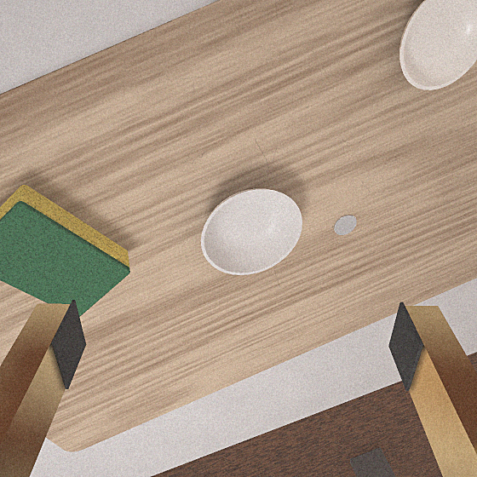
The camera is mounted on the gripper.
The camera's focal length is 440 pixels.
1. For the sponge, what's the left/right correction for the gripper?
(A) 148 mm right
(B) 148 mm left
B
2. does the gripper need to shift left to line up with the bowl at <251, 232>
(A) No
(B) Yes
A
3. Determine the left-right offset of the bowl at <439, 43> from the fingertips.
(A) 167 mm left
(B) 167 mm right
B
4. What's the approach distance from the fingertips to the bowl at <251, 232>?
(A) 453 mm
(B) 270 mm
B
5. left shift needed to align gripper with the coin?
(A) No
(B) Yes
A
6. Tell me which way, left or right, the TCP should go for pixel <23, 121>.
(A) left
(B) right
A
